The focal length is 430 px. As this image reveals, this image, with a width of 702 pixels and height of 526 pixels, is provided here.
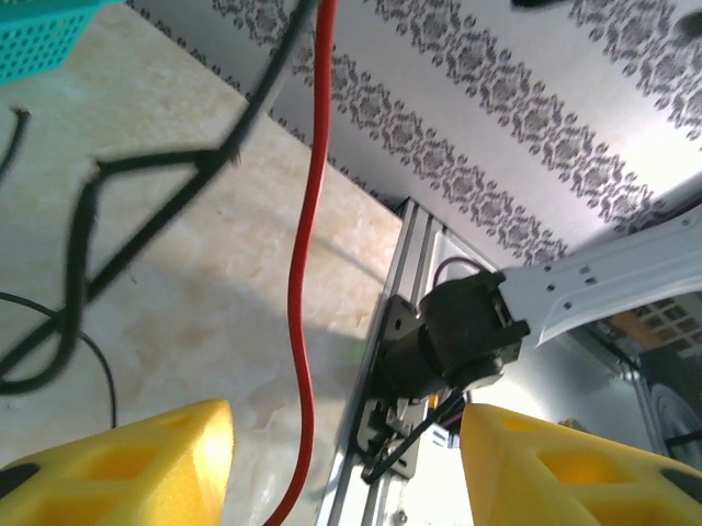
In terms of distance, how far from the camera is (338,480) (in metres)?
0.353

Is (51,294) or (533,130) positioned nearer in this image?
(51,294)

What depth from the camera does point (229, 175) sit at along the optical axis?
1.558ft

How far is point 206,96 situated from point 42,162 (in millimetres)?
227

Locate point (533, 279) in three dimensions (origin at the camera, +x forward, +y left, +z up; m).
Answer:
(0.348, -0.154, -0.011)

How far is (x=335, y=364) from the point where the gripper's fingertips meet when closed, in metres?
0.329

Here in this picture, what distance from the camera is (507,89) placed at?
1.799ft

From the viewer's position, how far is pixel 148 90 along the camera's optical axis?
0.473m

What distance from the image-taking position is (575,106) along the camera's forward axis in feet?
1.776

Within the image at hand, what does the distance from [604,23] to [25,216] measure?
0.605 m

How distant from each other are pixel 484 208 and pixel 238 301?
430 millimetres

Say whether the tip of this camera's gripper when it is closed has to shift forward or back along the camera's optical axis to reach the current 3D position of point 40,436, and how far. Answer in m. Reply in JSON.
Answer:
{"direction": "forward", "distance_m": 0.164}

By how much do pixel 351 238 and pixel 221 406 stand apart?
45.9 cm

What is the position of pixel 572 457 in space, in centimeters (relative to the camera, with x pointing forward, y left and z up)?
(7.2, -3.8, -3.2)

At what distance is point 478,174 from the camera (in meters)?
0.630

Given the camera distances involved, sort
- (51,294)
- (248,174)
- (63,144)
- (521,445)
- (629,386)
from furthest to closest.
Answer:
(629,386), (248,174), (63,144), (51,294), (521,445)

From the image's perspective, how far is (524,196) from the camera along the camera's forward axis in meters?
0.633

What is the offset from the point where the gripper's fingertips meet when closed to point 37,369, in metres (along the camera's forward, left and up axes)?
(0.182, 0.198, -0.032)

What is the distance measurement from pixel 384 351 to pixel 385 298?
0.084 metres

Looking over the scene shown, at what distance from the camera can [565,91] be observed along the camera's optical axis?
53.3 cm

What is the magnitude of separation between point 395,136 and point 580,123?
242 mm

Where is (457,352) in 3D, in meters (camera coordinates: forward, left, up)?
(0.344, -0.091, -0.068)

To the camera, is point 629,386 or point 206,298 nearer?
point 206,298

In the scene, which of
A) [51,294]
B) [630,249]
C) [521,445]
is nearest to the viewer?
[521,445]

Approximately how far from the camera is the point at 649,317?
762 mm

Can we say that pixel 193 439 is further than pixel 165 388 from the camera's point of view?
No

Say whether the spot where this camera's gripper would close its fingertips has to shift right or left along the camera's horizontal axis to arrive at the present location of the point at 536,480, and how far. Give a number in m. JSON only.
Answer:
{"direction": "right", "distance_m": 0.027}
